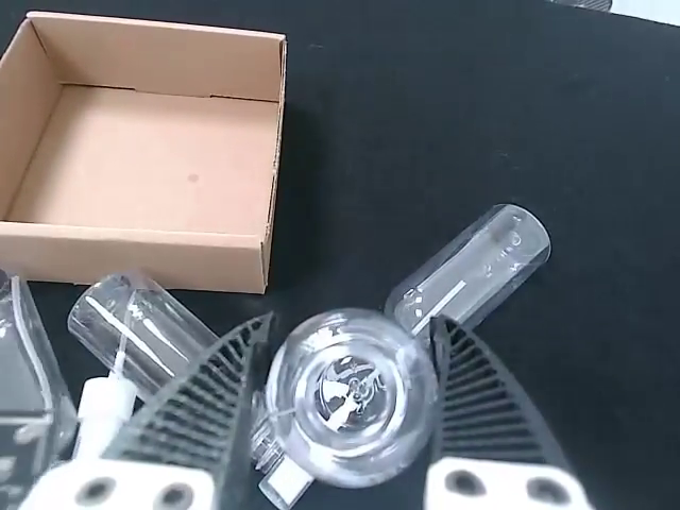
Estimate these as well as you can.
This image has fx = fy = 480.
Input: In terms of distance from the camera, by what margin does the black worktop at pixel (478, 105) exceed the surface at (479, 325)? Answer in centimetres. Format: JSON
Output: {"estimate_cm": 7.8}
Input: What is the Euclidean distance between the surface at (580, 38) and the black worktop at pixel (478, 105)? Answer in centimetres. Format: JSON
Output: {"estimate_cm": 12.0}
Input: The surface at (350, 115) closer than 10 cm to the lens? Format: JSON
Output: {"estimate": false}
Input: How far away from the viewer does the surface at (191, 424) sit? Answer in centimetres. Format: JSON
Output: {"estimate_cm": 9.0}
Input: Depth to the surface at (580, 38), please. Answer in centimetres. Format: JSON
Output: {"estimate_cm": 38.3}
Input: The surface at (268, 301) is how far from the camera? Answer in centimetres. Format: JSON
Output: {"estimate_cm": 26.4}
